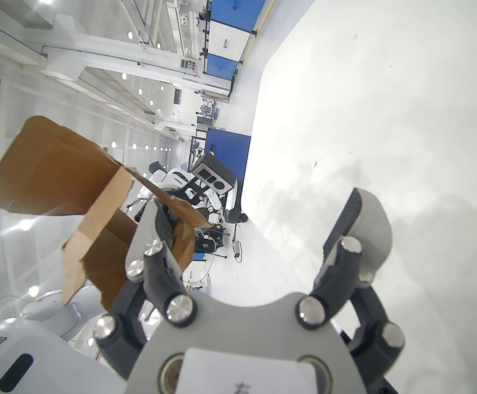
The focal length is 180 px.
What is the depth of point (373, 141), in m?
0.23
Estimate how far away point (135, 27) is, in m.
4.32
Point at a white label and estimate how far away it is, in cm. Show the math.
Position in the image: (211, 372)
Edge pixels: (180, 371), (314, 371)
Span in the image = 314 − 180 = 134 px
Actual span ≈ 3.3 cm
Distance from the camera = focal length × actual span / span in the image = 180 × 3.3 / 134 = 4.4 cm
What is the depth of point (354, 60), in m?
0.28
